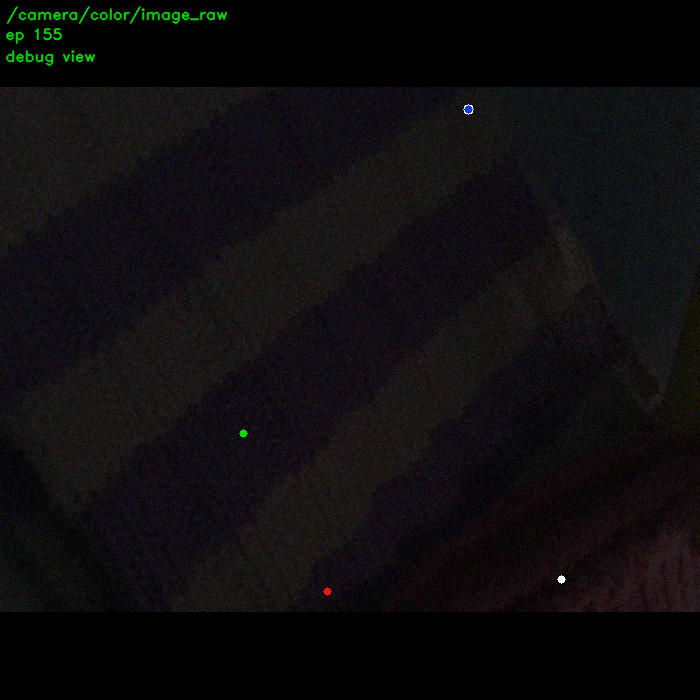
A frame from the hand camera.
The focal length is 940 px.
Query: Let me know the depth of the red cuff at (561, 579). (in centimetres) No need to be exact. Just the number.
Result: 9
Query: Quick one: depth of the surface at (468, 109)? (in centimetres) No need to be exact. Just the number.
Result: 12
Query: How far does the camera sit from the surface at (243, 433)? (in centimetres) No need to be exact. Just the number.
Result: 9
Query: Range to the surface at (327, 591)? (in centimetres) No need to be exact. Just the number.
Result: 9
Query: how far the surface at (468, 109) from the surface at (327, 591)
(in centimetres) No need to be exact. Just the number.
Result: 6
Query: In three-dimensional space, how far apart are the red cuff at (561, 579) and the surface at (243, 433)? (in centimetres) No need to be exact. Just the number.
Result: 4
